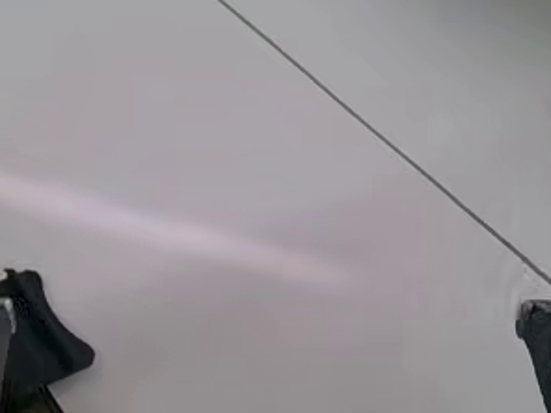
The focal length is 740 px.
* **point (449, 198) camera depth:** 27.5cm
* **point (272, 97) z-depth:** 29.0cm
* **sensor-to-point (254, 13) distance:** 33.1cm
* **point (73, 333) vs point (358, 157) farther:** point (358, 157)
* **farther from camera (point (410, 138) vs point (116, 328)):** point (410, 138)
